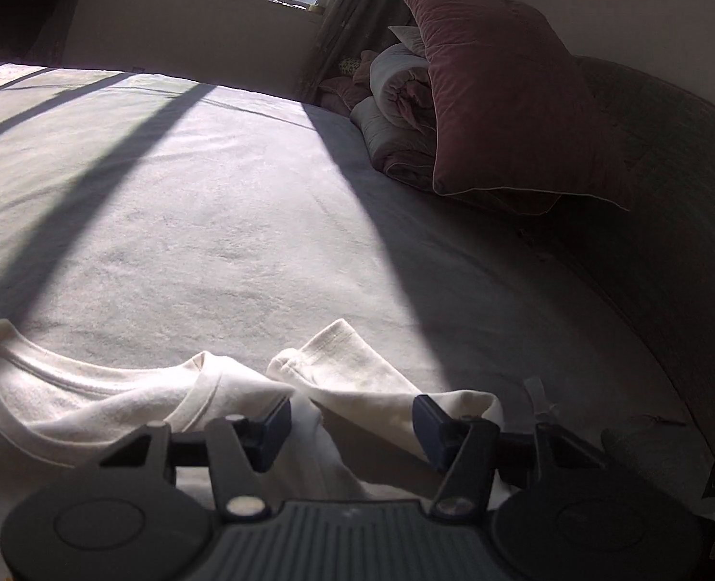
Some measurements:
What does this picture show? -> A two-fingered gripper is over a white garment lying on a sunlit bed, with cushions and folded bedding piled at the far right.
What distance separates the bed seen at (210, 227) from the camera, in cm? Return JSON. -> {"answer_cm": 31.9}
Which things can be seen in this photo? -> Gripper, white garment, bed, pillows, folded bedding
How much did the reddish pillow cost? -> The photo can't tell me what the pillow cost.
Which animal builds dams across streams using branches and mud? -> The beaver
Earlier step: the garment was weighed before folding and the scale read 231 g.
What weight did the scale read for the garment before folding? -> The scale read 231 g.
